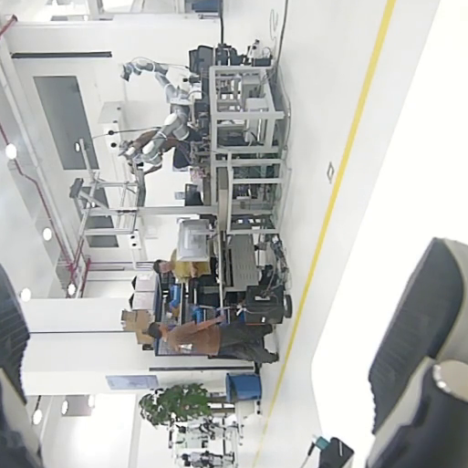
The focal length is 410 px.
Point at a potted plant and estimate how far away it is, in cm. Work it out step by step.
Location: (175, 409)
Endpoints: (141, 411), (210, 397)
Apparent span = sqrt((210 - 141)**2 + (411 - 397)**2) = 70 px
True span ~ 109.4 cm
Distance = focal length * true span / apparent span = 410 * 109.4 / 70 = 640.8 cm
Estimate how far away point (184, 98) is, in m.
4.64
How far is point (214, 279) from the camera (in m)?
5.16
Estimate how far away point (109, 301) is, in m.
6.62
